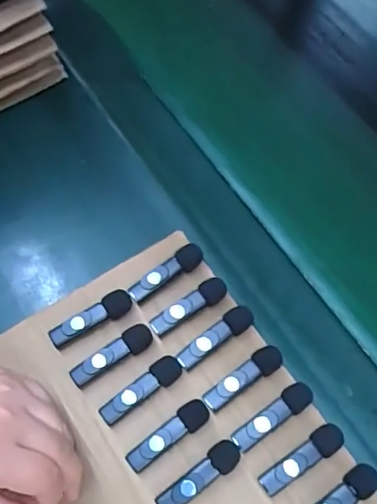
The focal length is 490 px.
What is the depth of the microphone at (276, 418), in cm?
34.2
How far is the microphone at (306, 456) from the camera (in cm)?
33.1
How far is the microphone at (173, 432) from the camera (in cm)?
34.0
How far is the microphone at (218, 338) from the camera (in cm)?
36.2
